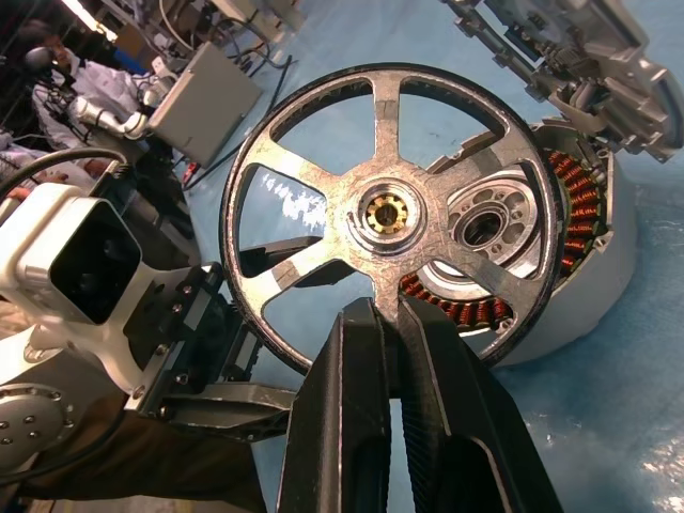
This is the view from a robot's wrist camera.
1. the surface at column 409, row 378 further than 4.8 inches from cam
No.
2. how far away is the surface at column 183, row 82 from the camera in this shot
25.6 inches.
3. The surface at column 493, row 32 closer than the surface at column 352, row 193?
No.
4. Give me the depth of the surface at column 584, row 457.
4.9 inches.
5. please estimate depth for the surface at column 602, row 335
5.5 inches.
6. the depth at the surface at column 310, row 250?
4.0 inches.
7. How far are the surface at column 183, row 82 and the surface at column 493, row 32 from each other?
24.5 inches.
